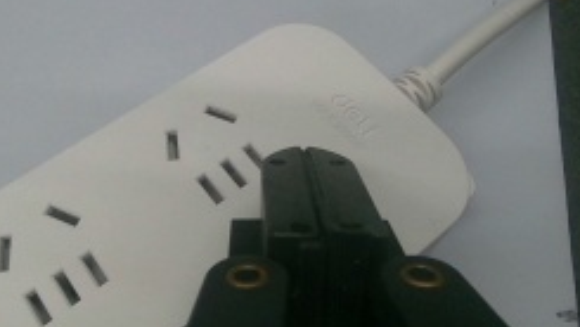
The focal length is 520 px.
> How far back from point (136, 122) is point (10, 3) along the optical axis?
5.0 cm.
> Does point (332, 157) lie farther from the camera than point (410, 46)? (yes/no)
No.
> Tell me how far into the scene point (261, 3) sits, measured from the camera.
18.5 cm.
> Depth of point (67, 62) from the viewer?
16.5 cm.
